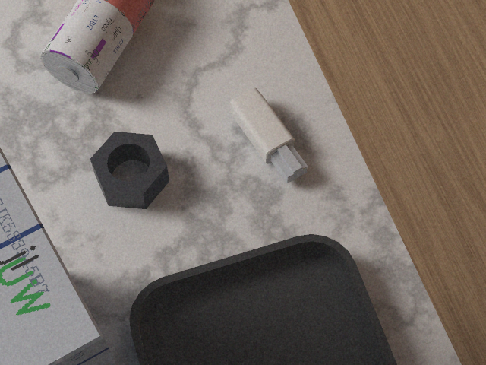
The depth of the spot at pixel (86,75) is 18 inches.
The nut at (122,153) lies at roughly 18 inches from the camera.
The distance between the lens and the battery at (92,41) is 18 inches.
Measured in 3D, the distance from the plug at (267,134) to the nut at (122,153) is 3 inches.
The estimated depth of the plug at (267,134) from the camera is 18 inches.
The distance between the lens and the spot at pixel (356,134) is 18 inches.
The distance of the battery at (92,41) from the spot at pixel (372,353) is about 8 inches.
As the crow flies, the spot at pixel (124,46) to the spot at pixel (86,75) is 1 inch.
